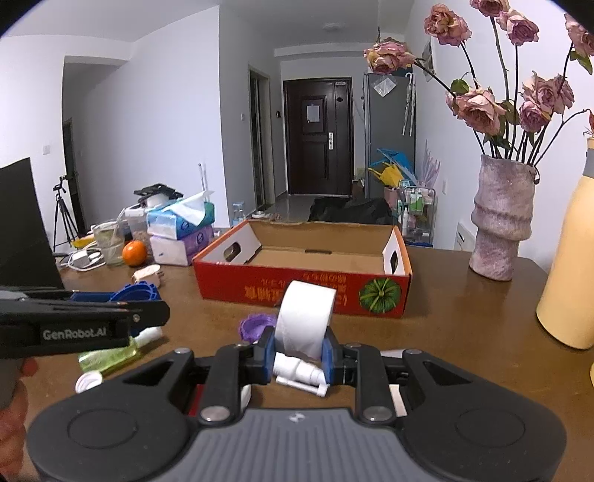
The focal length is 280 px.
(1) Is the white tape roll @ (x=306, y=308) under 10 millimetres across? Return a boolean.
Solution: False
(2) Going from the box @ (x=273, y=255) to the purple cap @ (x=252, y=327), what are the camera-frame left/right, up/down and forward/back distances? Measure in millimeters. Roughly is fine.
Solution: Left by 6 millimetres, down by 106 millimetres, back by 248 millimetres.
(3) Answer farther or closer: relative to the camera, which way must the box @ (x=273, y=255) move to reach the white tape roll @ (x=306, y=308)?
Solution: Closer.
